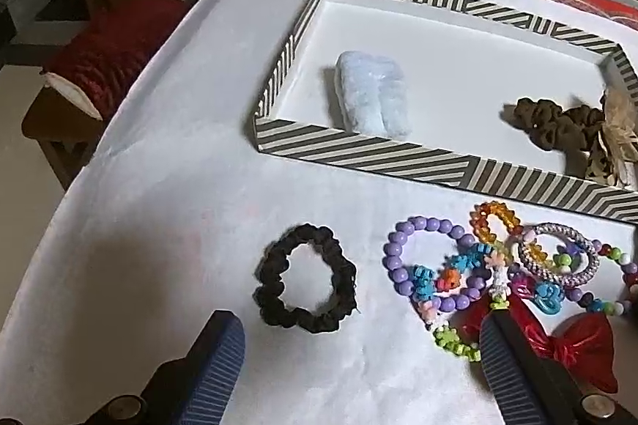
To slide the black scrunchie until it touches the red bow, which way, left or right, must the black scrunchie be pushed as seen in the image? right
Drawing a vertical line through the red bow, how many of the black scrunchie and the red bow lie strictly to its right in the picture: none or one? none
